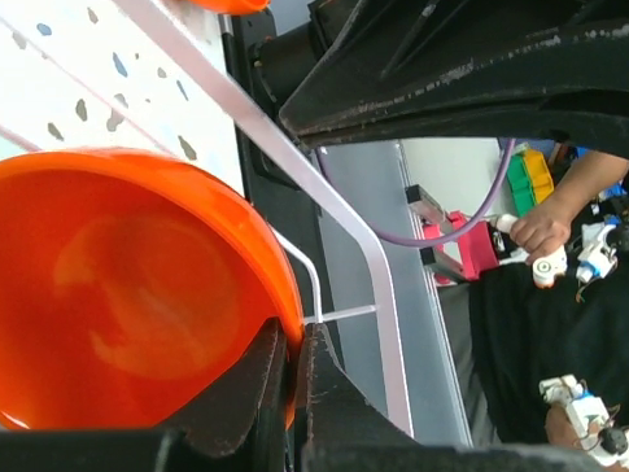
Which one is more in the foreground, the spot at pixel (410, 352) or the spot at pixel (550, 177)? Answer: spot at pixel (410, 352)
